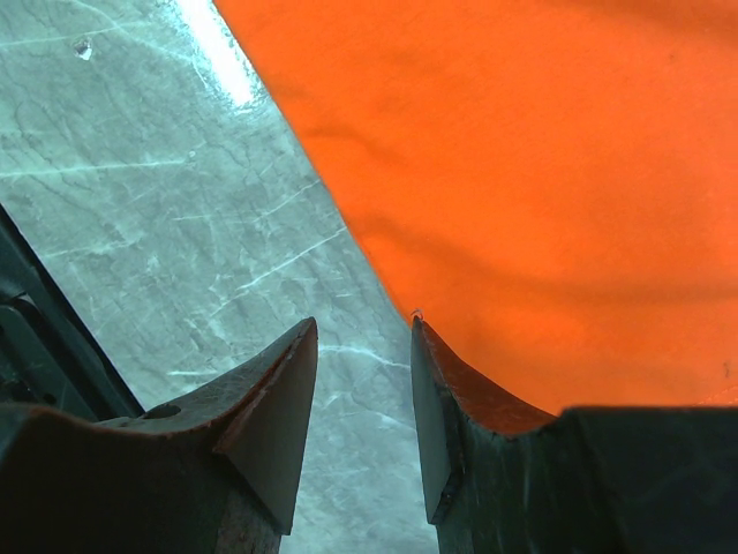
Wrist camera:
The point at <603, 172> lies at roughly 184 mm from the camera.
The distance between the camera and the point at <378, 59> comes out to 176 mm.
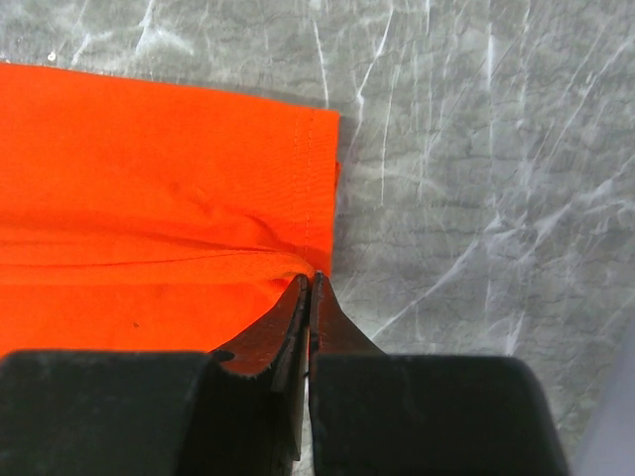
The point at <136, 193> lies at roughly 173 mm from the camera.
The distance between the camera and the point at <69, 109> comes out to 165 mm.
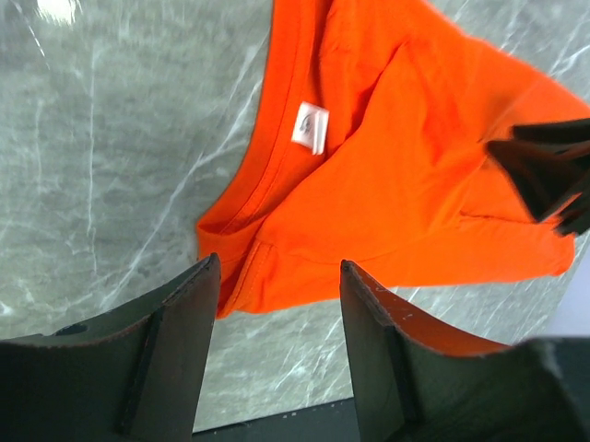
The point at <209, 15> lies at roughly 193 mm from the camera.
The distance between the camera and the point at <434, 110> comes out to 293 mm.
